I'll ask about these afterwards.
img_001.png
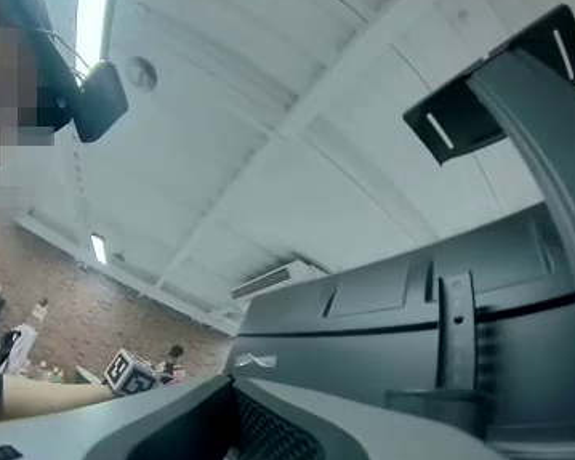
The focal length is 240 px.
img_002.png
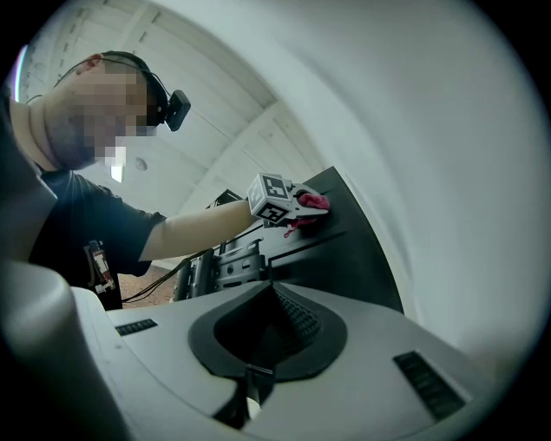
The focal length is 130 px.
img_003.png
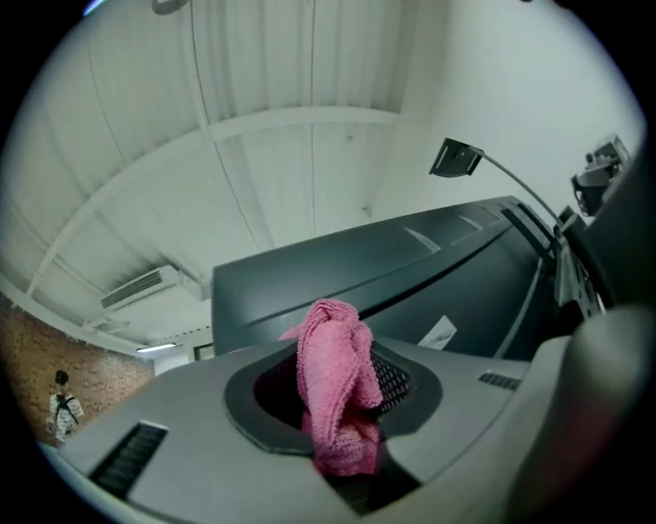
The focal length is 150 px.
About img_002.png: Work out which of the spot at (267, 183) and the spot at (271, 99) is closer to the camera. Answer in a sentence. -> It's the spot at (267, 183).
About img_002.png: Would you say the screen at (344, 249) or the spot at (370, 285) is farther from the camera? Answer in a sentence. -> The screen at (344, 249), it's more distant.
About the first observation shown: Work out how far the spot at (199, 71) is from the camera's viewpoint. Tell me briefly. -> 1.3 metres, roughly.
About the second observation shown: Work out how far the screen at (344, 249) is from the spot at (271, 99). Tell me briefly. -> ~1.6 metres
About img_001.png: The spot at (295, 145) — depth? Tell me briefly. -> Somewhere near 1.6 metres.
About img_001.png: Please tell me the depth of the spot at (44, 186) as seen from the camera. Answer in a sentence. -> That's 2.3 metres.
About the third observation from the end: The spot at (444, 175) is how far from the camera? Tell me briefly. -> Looks like 1.5 metres.
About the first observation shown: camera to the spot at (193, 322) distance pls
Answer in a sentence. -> It's roughly 4.2 metres from the lens.
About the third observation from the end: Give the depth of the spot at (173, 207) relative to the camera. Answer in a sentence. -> The camera is 2.3 metres from the spot at (173, 207).
